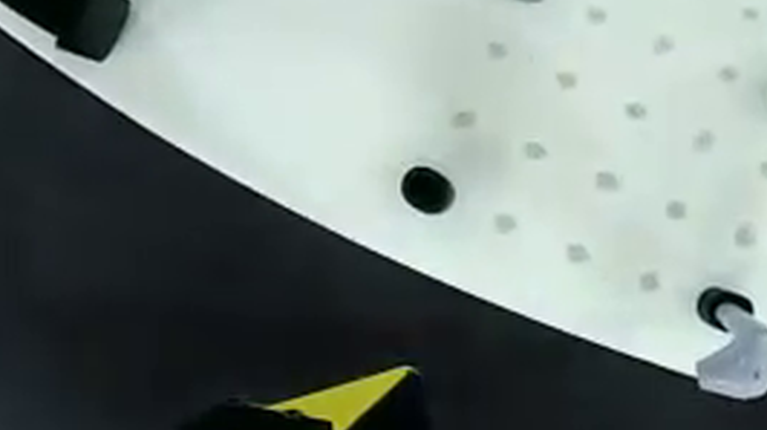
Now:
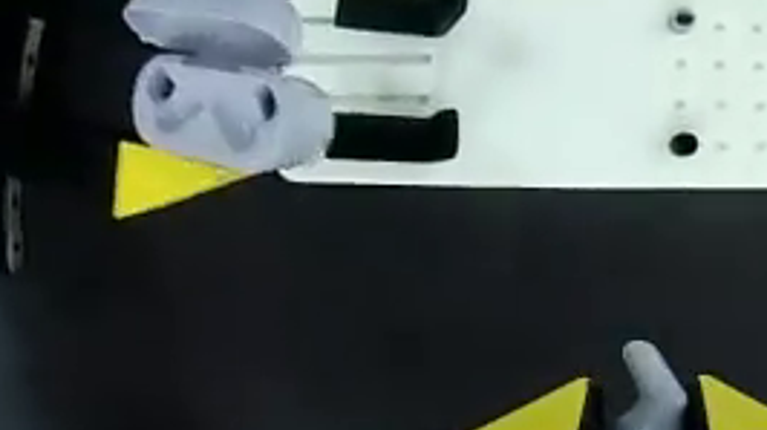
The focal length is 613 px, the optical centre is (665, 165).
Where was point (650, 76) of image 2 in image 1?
[440, 51]
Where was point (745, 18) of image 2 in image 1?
[650, 20]
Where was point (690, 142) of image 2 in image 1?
[441, 191]
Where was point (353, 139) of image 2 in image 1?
out of view
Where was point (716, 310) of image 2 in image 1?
out of view
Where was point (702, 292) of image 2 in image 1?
out of view
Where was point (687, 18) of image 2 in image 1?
out of view
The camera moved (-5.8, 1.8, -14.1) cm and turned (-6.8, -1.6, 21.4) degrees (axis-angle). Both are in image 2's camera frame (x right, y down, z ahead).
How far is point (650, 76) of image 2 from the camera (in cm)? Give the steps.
In image 1: (440, 51)
Lens distortion: too large to triangulate
Depth ≈ 28.9 cm
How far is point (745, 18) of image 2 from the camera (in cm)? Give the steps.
In image 1: (650, 20)
Lens distortion: small
Without the rotation = (650, 20) rotated by (6.8, 1.6, -21.4) degrees = (599, -44)
Parallax in x = 599 − 745 = -146 px
Pixels from centre = 599 − 665 = -66 px
Depth = (focal length × move right − pixels from centre × move ahead) / parallax = (613 × (-5.8) − (-66) × (-14.1)) / (-146) = (-3555.4 − 930.6) / (-146) = -4486 / (-146) = 30.7 cm
